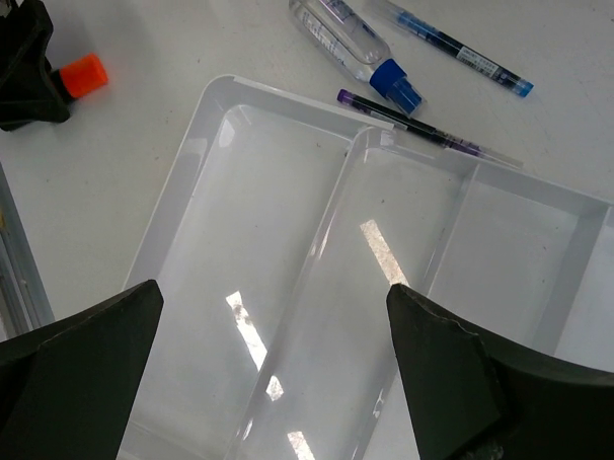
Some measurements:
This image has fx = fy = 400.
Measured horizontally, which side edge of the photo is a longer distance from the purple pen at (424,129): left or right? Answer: Left.
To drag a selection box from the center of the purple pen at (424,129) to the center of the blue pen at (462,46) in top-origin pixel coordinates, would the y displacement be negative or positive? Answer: Negative.
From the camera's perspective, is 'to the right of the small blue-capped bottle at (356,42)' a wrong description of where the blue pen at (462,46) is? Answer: No.
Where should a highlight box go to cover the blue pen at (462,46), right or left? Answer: Right.
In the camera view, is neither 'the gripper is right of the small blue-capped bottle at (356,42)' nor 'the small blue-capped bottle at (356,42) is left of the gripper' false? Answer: No.
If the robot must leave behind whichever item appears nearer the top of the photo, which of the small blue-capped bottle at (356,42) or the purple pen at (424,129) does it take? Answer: The purple pen.
